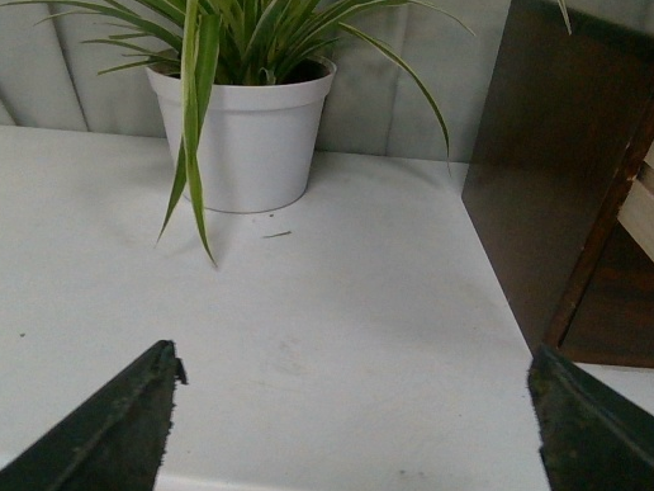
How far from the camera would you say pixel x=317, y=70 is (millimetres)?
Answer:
Looks like 531 millimetres.
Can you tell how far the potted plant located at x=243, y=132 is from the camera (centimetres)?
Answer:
Looks like 45.0 centimetres.
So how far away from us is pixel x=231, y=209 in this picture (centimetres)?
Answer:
Roughly 50.7 centimetres from the viewpoint.
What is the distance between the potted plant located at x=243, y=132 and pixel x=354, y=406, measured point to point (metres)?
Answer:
Best guess: 0.259 metres.
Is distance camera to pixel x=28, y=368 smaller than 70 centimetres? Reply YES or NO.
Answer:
YES
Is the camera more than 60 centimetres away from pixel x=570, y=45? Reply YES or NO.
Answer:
NO
